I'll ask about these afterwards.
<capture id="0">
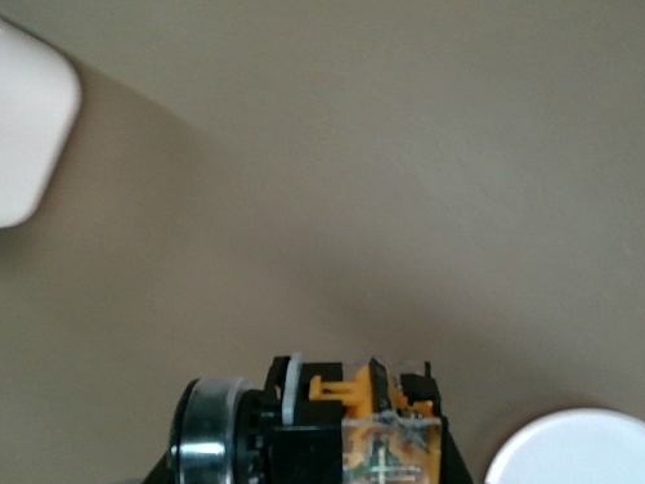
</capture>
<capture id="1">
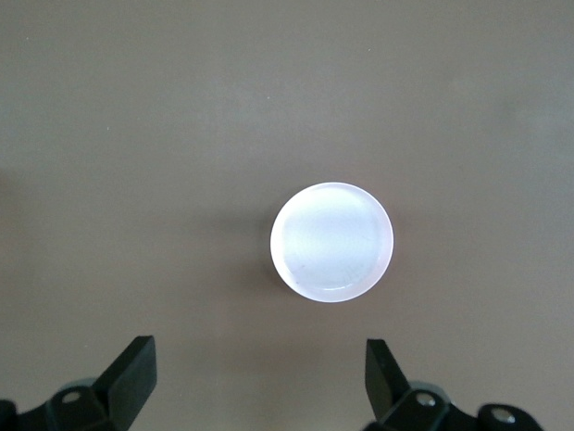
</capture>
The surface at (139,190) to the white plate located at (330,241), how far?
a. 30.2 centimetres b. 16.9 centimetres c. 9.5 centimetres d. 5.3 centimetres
a.

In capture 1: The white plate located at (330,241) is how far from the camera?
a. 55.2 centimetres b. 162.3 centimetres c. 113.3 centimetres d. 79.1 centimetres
a.

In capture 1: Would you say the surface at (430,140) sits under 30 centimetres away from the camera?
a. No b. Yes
a.

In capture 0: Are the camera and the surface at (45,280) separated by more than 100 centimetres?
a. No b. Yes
a.

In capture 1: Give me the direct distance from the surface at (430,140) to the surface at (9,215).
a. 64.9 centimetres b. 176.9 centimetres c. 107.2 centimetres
a.

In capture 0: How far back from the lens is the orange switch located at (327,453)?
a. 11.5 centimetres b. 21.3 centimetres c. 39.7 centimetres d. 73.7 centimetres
a.

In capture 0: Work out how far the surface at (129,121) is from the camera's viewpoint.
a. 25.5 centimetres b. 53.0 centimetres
b.

